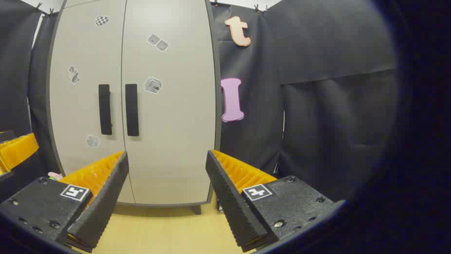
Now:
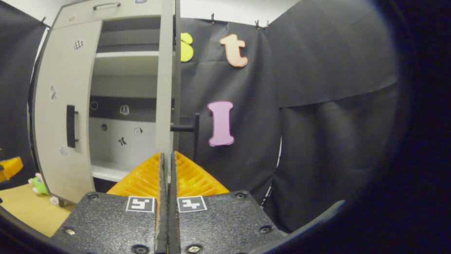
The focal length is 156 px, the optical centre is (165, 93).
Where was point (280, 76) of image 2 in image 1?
[280, 56]
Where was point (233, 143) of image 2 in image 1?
[243, 118]
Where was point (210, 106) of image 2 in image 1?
[222, 82]
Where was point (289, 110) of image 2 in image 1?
[291, 87]
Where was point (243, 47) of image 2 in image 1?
[246, 29]
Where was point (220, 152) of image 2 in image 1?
[231, 127]
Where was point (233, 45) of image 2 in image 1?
[236, 26]
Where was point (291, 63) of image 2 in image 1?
[291, 45]
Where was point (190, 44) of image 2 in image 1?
hidden
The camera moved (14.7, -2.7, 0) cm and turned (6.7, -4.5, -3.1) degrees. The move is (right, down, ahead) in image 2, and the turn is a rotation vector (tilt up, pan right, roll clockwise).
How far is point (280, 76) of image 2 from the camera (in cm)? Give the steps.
Match in image 1: (280, 56)
Lens distortion: too large to triangulate
Depth by eye ≈ 83.7 cm
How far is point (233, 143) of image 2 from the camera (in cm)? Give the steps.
Match in image 1: (243, 118)
Lens distortion: too large to triangulate
Depth by eye ≈ 84.9 cm
